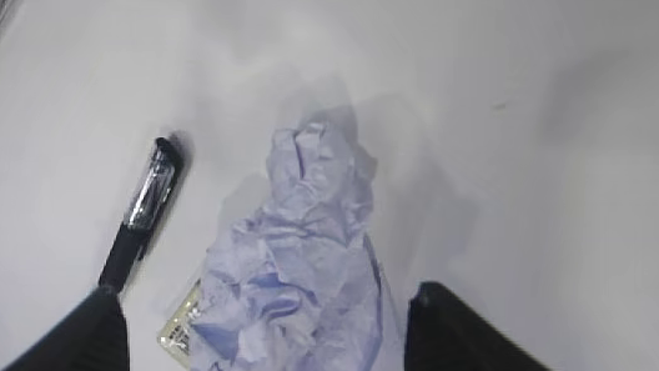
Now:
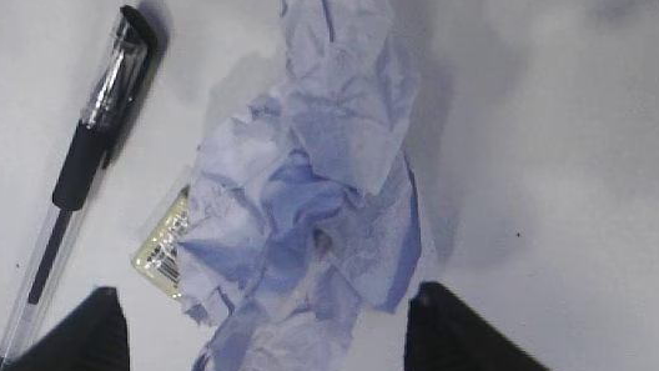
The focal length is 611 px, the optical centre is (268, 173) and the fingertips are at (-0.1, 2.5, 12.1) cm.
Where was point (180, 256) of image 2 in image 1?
[191, 336]
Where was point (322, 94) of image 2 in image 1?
[289, 219]
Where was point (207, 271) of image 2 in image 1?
[208, 350]
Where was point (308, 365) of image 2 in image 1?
out of view
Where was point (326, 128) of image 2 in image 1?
[290, 245]
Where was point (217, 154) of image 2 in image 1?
[221, 255]
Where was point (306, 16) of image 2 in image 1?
[284, 158]
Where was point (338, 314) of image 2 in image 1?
out of view
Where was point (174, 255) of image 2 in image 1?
[189, 334]
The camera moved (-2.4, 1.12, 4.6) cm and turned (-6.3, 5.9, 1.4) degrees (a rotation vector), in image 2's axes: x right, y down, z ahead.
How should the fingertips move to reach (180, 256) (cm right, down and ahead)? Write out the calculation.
Same point in image 1: (191, 336)
Lens distortion: small
Corrected for the turn = (191, 336) rotated by (6.3, -5.9, -1.4) degrees = (132, 271)
Parallax in x = 132 - 180 = -48 px
Pixels from centre = 132 - 268 = -136 px
Depth = (focal length · move right - pixels from centre · move ahead) / parallax = (611 · (-2.4) - (-136) · 4.6) / (-48) = (-1466.4 - (-625.6)) / (-48) = -840.8 / (-48) = 17.5 cm
Right of the camera = (x - centre x) · depth / focal length = (180 - 268) · 17.5 / 611 = -2.5 cm
Down from the camera = (y - centre y) · depth / focal length = (256 - 173) · 17.5 / 611 = 2.4 cm
From the fingertips = (right, down, depth) - fingertips = (-2.5, 2.4, 17.5) - (-0.1, 2.5, 12.1) = (-2.4, -0.1, 5.4) cm
Between the fingers? no
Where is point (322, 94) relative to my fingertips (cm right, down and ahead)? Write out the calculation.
Same point in image 1: (289, 219)
Lens distortion: small
Corrected for the turn = (289, 219) rotated by (6.3, -5.9, -1.4) degrees = (226, 152)
Parallax in x = 226 - 322 = -96 px
Pixels from centre = 226 - 268 = -42 px
Depth = (focal length · move right - pixels from centre · move ahead) / parallax = (611 · (-2.4) - (-42) · 4.6) / (-96) = (-1466.4 - (-193.2)) / (-96) = -1273.2 / (-96) = 13.3 cm
Right of the camera = (x - centre x) · depth / focal length = (322 - 268) · 13.3 / 611 = 1.2 cm
Down from the camera = (y - centre y) · depth / focal length = (94 - 173) · 13.3 / 611 = -1.7 cm
From the fingertips = (right, down, depth) - fingertips = (1.2, -1.7, 13.3) - (-0.1, 2.5, 12.1) = (1.3, -4.2, 1.2) cm
Between the fingers? no
